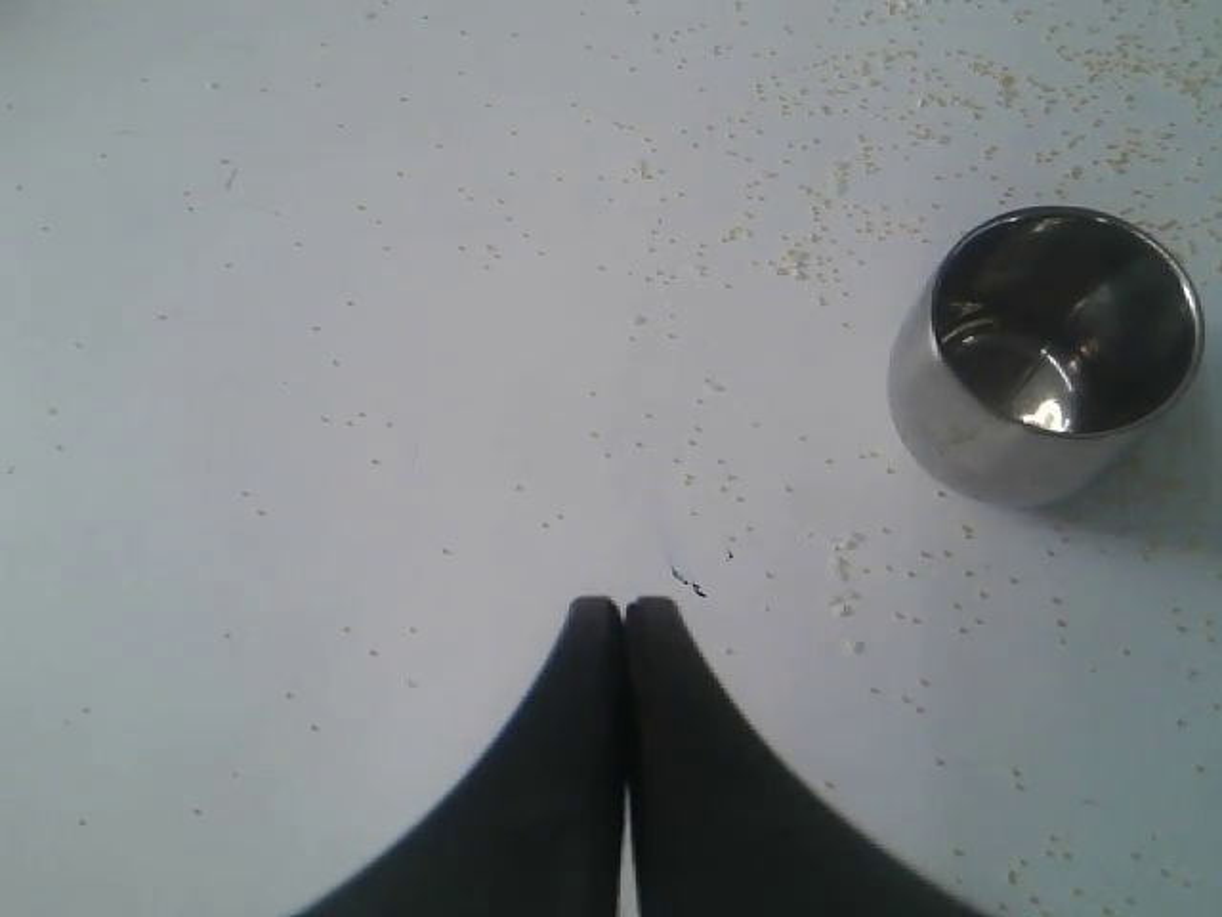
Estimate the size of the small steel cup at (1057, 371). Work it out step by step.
Actual size ≈ 6.6 cm
Edges: (946, 259), (1130, 444)
Apparent size = √((1130 − 946)² + (444 − 259)²) = 261 px
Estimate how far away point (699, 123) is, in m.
0.374
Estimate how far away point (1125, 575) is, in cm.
29.6
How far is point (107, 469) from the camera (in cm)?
35.0
